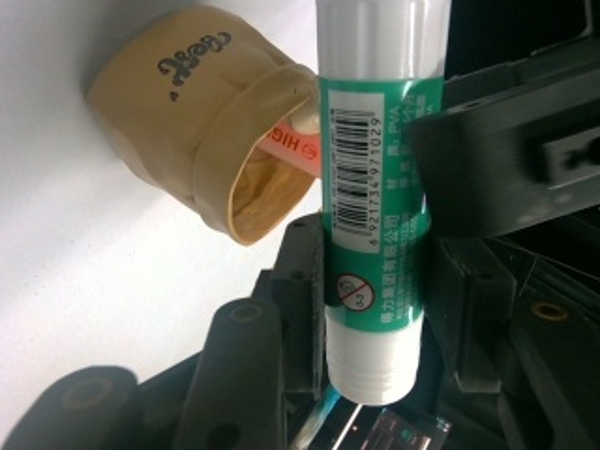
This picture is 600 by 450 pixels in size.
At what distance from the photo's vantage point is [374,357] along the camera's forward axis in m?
0.092

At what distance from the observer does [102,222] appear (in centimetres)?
21.3

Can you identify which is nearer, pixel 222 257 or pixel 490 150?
pixel 490 150

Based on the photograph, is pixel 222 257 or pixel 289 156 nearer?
pixel 289 156

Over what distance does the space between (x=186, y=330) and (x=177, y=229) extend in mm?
136

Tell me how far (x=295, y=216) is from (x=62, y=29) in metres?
0.319

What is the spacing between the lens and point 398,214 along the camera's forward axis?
3.12 inches

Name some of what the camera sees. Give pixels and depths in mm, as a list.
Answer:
- green-and-white glue stick (374, 149): 76 mm

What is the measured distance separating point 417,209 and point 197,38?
12.3 centimetres

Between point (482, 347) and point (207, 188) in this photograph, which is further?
point (207, 188)

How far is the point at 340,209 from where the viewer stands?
84 mm

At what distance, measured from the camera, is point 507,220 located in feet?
0.213

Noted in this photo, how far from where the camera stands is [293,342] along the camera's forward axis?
0.075 meters

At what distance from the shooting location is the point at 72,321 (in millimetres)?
234

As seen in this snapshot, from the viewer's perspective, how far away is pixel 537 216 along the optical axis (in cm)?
6.4

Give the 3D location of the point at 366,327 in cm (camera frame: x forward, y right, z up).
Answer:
(9.3, 1.6, -2.4)

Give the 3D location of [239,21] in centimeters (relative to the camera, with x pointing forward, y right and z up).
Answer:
(17.1, -2.5, 8.4)

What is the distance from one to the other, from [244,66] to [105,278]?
0.499ft
